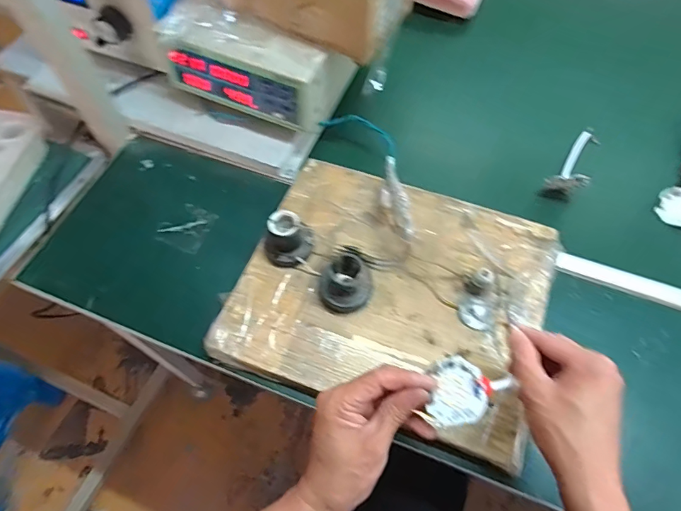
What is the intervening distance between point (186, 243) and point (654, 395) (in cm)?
55.0

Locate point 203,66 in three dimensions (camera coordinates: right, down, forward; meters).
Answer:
(-0.172, -0.237, 0.546)

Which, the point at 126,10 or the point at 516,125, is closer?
the point at 126,10

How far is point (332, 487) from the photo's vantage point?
1.084 feet

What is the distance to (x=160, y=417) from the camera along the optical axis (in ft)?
3.687

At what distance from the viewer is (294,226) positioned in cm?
47.4

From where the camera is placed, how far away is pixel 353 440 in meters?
0.333

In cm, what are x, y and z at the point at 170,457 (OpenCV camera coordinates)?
(-42.6, 50.6, 108.8)

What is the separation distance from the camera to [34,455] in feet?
3.629

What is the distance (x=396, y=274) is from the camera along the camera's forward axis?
1.606ft

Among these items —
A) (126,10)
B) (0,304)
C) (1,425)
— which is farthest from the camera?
(0,304)

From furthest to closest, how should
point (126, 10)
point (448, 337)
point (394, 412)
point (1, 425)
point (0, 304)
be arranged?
point (0, 304), point (1, 425), point (126, 10), point (448, 337), point (394, 412)

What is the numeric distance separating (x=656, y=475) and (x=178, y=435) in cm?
102.9

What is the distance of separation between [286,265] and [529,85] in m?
1.010

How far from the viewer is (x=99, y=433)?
1.118m

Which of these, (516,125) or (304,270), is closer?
(304,270)

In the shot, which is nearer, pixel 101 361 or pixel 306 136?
pixel 306 136

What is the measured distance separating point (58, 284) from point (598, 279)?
24.66 inches

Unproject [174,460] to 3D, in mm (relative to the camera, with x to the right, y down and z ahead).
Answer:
(-415, 513, 1086)

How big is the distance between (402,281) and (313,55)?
28.7 centimetres

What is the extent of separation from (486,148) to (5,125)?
1.126 metres

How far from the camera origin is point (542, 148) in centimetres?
119.8

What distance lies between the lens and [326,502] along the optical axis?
33.2 cm
